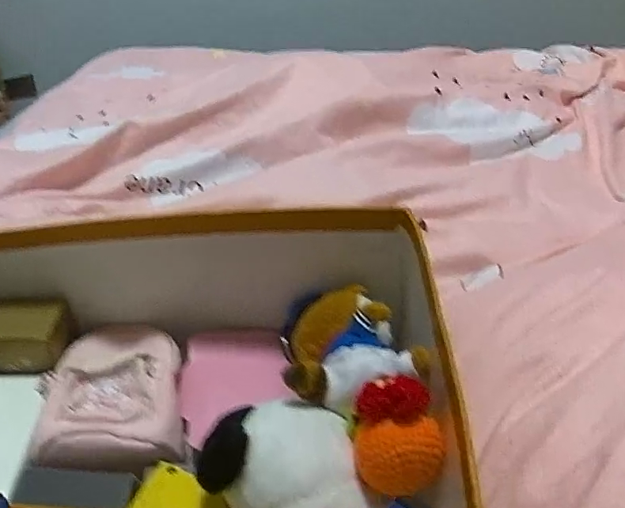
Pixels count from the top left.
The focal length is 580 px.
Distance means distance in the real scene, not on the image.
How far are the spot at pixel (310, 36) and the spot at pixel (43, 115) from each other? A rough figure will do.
1.29 m
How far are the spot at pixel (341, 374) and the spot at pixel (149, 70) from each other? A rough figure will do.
0.98 m
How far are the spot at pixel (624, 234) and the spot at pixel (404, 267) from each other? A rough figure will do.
0.27 m
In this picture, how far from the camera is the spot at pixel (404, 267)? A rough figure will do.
0.37 m
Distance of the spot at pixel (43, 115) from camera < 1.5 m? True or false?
true
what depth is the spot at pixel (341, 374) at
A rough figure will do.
0.29 m
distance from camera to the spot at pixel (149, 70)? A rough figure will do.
1.11 m
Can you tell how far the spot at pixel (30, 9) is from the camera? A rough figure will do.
1.92 m
